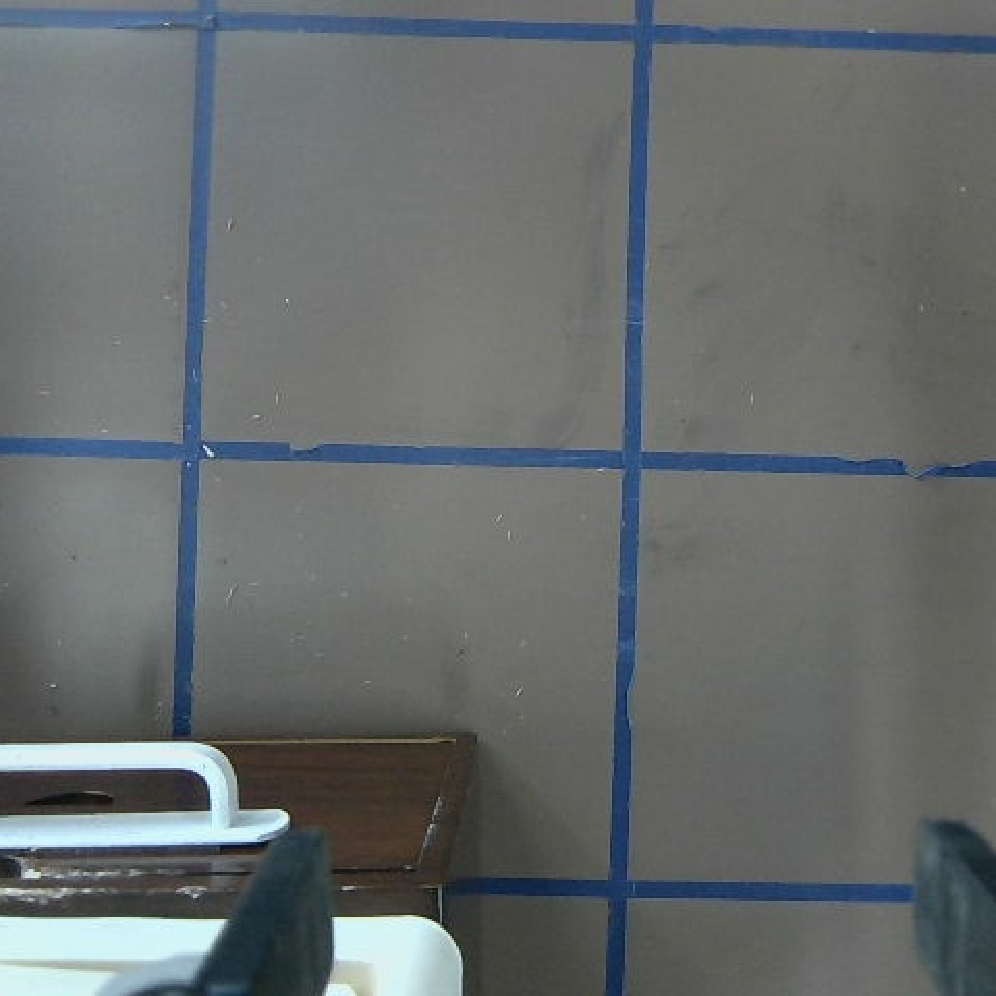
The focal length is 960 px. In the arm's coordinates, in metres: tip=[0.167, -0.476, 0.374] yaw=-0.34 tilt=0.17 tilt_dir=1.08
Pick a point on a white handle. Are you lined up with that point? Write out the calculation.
White handle: pixel (223, 824)
Spot straight below the gripper: (556, 649)
Offset right in the picture ~ -0.143 m
Offset up in the picture ~ -0.059 m
Picture right, in the arm's axes = (cos(yaw), sin(yaw)) = (cos(-0.34), sin(-0.34)) = (0.943, -0.333)
Picture up, in the arm's axes = (-sin(yaw), cos(yaw)) = (0.333, 0.943)
Move = offset right * picture right + offset up * picture up = -0.143 * (0.943, -0.333) + (-0.059) * (0.333, 0.943) = (-0.154, -0.008) m
New position = tip + move = (0.167, -0.476) + (-0.154, -0.008) = (0.013, -0.484) m
Length of the move = sqrt((-0.154)**2 + (-0.008)**2) = 0.154 m
Lined up (within 0.02 m)? 0.154 >= 0.02, so no
